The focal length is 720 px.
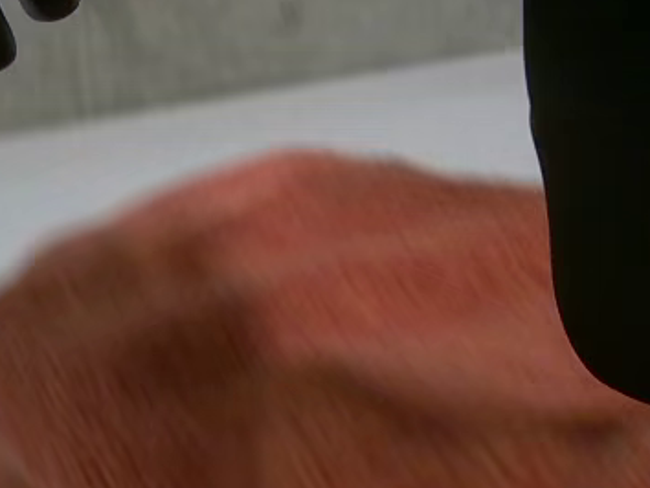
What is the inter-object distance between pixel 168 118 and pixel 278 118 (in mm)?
102

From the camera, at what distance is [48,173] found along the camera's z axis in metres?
0.52

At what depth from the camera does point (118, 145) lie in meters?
0.58

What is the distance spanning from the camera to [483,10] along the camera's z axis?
2.703 feet

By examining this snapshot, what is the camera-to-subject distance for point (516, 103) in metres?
0.69

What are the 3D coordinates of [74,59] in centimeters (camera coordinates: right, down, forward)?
(-22.3, -16.4, 62.5)

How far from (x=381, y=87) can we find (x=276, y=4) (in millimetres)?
132

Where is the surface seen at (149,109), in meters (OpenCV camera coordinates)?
(-0.166, -0.128, 0.672)

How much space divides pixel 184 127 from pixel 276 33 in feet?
0.51

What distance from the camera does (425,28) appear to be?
794mm

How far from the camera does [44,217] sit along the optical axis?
44.4 centimetres

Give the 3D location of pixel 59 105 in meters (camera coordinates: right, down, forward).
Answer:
(-0.239, -0.125, 0.631)

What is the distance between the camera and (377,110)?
66.4 cm

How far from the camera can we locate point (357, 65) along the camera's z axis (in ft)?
2.52

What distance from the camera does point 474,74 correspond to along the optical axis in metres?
0.77
